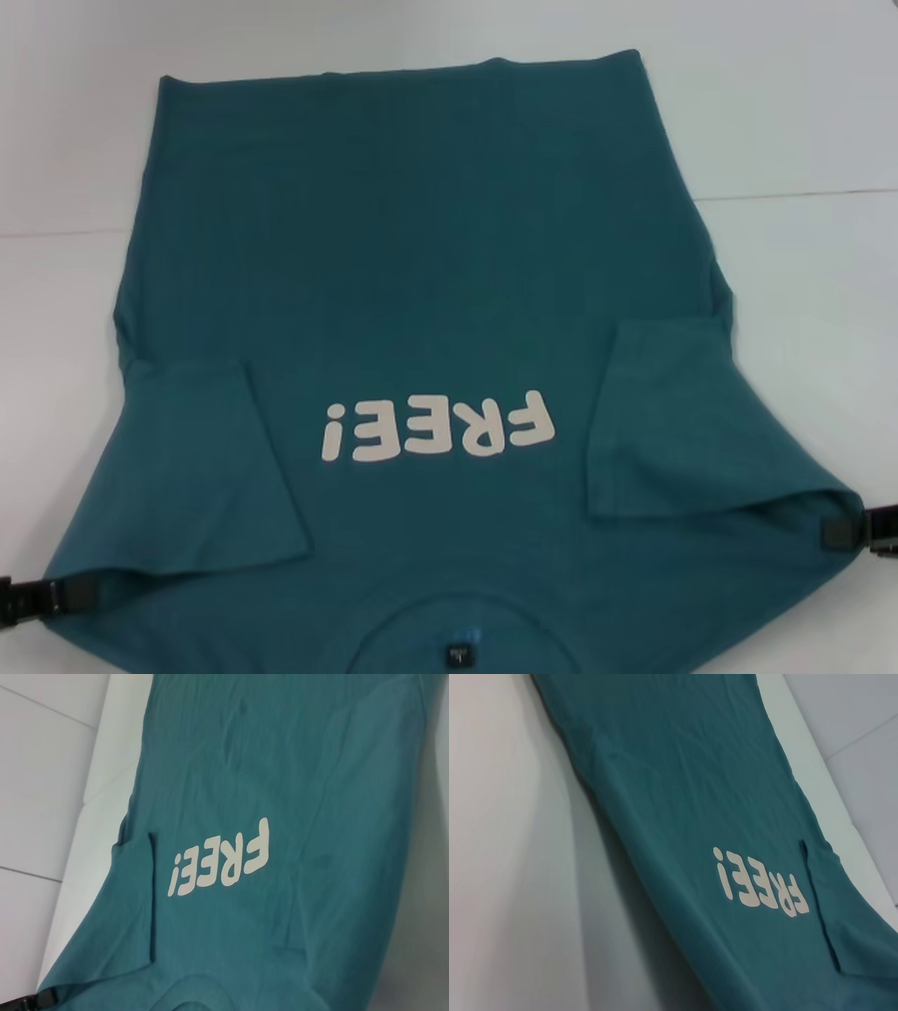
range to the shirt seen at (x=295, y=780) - 0.361 metres.
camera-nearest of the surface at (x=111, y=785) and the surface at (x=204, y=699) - The surface at (x=204, y=699).
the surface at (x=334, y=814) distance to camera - 0.310 metres.
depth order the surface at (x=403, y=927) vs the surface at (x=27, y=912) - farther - The surface at (x=27, y=912).
